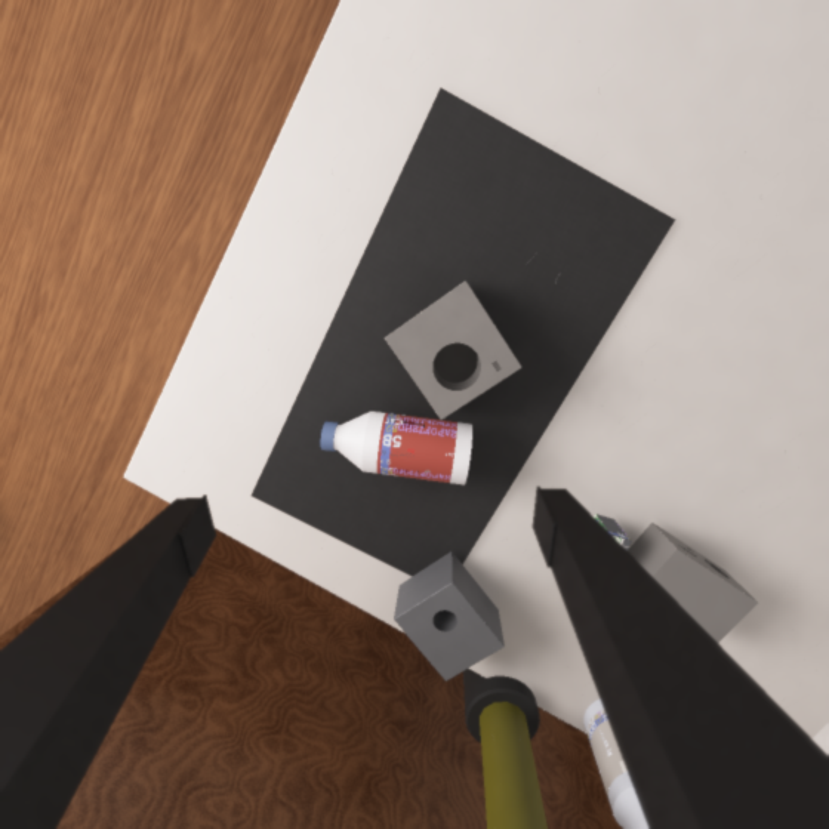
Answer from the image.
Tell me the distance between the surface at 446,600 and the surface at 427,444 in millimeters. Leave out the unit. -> 168
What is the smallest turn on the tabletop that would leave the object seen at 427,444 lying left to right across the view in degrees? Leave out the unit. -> 7
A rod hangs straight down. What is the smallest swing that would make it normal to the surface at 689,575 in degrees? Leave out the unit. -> 0
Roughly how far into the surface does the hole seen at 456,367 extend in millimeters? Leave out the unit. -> 46
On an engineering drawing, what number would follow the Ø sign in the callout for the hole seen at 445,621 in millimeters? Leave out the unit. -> 26
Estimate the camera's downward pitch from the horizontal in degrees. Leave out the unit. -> 76
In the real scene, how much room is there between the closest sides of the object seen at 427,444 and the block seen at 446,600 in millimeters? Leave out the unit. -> 97
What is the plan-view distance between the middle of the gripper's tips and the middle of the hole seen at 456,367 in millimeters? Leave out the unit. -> 29
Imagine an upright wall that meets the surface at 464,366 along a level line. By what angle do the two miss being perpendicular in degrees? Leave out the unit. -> 1
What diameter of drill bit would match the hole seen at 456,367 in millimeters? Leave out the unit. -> 44
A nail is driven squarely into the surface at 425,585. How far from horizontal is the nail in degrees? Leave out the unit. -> 0
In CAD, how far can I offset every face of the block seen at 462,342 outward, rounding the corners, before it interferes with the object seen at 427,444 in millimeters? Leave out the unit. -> 9
